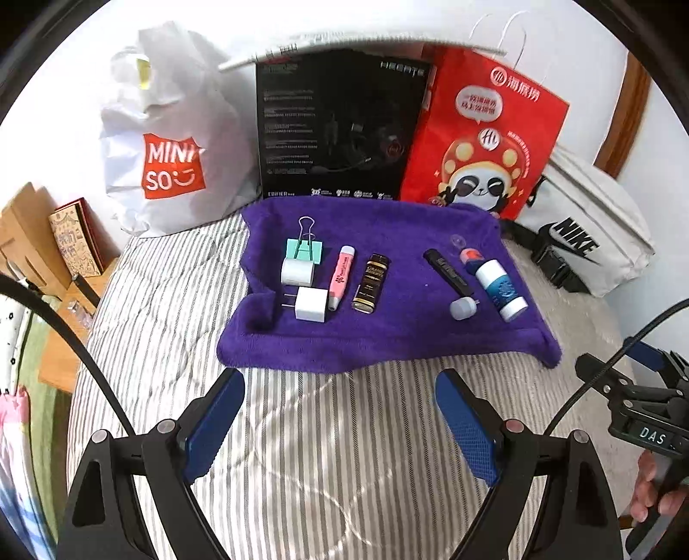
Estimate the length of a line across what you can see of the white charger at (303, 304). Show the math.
Real span ≈ 3.2 cm
Endpoints: (302, 319), (306, 287)
Span in the image = √((306 − 302)² + (319 − 287)²) = 32 px
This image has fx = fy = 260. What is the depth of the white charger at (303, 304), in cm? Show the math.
Distance = focal length × real span / span in the image = 260 × 3.2 / 32 = 26.0 cm
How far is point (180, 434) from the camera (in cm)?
6.3
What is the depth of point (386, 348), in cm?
22.5
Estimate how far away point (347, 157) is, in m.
0.33
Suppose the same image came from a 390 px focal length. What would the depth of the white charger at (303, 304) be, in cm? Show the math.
Distance = focal length × real span / span in the image = 390 × 3.2 / 32 = 39.0 cm
